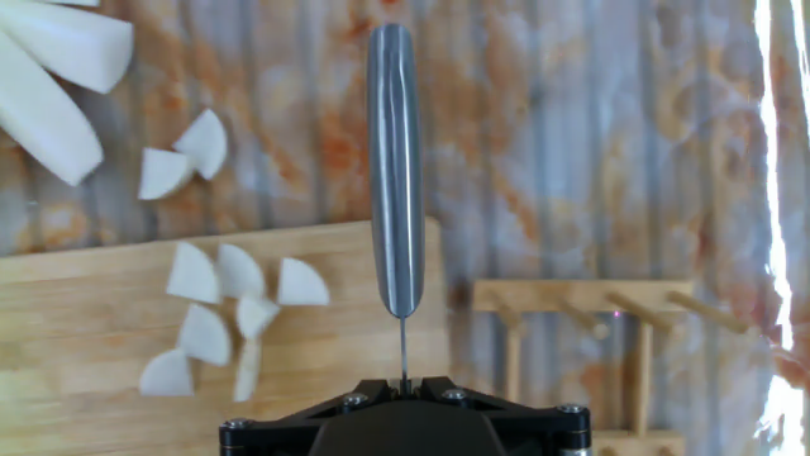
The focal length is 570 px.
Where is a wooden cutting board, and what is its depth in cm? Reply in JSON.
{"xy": [91, 317], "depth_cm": 39.5}
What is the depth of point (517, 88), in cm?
40.9
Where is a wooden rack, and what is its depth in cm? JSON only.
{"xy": [651, 299], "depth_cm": 41.2}
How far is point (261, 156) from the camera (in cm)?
40.7
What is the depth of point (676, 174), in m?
0.418
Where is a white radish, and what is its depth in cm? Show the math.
Pixel: (193, 278)
Edges: (192, 299), (203, 252)
Size in the image = sqrt((203 - 192)^2 + (299 - 252)^2) = 48 px
Physical size: about 3.2 cm
Distance from the camera = focal length * physical size / size in the image = 570 * 3.2 / 48 = 38.0 cm
